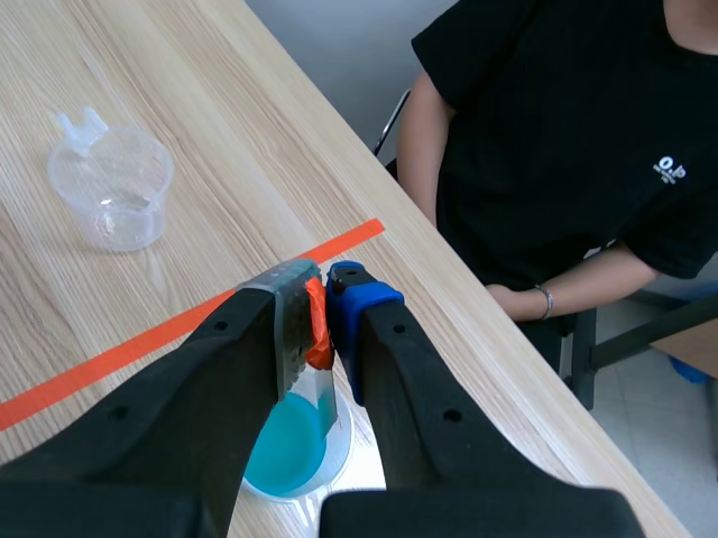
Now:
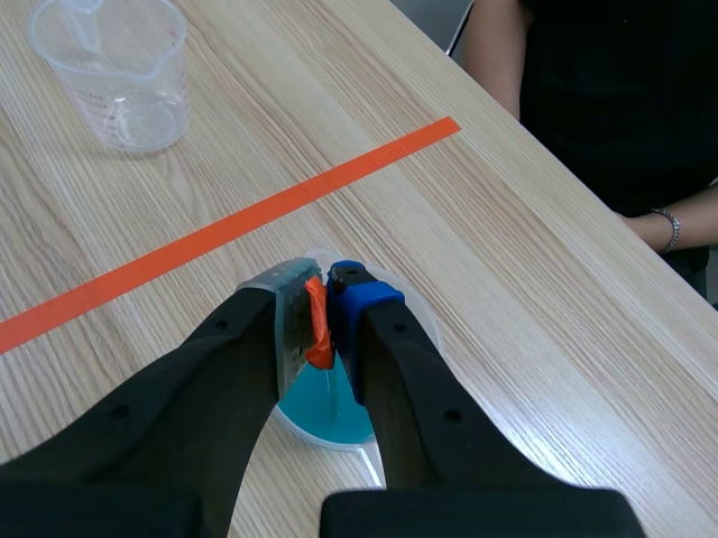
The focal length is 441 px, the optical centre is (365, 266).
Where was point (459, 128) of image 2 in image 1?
[383, 228]
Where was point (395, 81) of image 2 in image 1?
[335, 185]
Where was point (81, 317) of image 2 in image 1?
[76, 393]
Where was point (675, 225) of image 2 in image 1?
[550, 299]
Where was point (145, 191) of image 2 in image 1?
[128, 283]
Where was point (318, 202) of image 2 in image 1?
hidden
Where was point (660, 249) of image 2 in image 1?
[538, 317]
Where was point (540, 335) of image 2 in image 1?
hidden
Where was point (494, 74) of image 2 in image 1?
[418, 166]
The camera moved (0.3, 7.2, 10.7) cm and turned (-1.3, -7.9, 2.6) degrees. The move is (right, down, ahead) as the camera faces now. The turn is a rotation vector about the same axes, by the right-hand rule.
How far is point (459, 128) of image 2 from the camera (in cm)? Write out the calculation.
Match in image 1: (383, 228)
Lens distortion: small
With the camera's turn undone = (383, 228) rotated by (1.3, 7.9, -2.6) degrees = (443, 215)
Shift in y = 215 - 128 = 87 px
Pixels from centre = 215 - 266 = -51 px
Depth = (focal length * move down - pixels from centre * move ahead) / shift = (441 * 7.2 - (-51) * 10.7) / 87 = (3175.2 - (-545.7)) / 87 = 3720.9 / 87 = 42.8 cm
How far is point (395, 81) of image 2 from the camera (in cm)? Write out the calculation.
Match in image 1: (335, 185)
Lens distortion: small
With the camera's turn undone = (335, 185) rotated by (1.3, 7.9, -2.6) degrees = (392, 175)
Shift in y = 175 - 81 = 94 px
Pixels from centre = 175 - 266 = -91 px
Depth = (focal length * move down - pixels from centre * move ahead) / shift = (441 * 7.2 - (-91) * 10.7) / 94 = (3175.2 - (-973.7)) / 94 = 4148.9 / 94 = 44.1 cm
